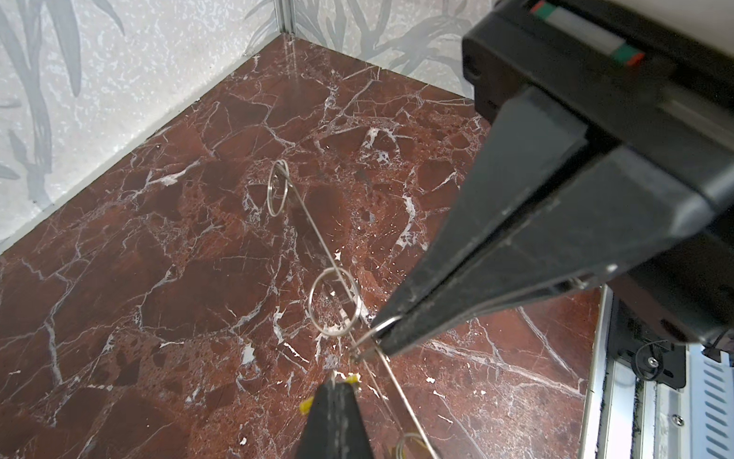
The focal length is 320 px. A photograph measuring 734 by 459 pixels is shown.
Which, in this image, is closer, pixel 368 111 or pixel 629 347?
pixel 629 347

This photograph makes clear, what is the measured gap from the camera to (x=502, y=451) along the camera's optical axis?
1.097 ft

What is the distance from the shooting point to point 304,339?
0.369 metres

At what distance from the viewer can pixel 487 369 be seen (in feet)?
1.224

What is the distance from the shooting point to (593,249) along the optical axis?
7.8 centimetres

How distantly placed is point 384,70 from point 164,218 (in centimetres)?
49.4

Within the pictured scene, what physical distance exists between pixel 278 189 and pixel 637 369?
47.9 cm

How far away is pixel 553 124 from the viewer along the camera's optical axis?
0.085m

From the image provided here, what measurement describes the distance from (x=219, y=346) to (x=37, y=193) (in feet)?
1.245

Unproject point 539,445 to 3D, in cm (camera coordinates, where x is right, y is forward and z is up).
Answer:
(17.0, 34.1, -20.1)

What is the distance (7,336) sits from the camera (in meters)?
0.333

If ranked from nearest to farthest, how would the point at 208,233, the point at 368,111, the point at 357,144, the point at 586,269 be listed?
the point at 586,269, the point at 208,233, the point at 357,144, the point at 368,111

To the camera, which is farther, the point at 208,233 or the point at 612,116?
the point at 208,233

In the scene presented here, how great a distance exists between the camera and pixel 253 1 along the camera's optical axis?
0.654 metres

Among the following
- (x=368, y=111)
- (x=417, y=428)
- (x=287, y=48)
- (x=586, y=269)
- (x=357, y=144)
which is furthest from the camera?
(x=287, y=48)

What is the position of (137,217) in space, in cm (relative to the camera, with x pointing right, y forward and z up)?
(-33.6, 42.9, 1.6)

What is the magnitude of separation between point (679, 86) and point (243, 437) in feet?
1.252

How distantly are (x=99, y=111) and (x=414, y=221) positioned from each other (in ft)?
1.721

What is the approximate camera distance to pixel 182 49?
0.550m

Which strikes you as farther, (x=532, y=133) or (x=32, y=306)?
(x=32, y=306)

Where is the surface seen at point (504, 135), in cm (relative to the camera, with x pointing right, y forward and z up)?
(3.7, 9.0, 2.4)

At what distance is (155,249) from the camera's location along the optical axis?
40.7cm

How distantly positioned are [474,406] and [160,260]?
1.362ft
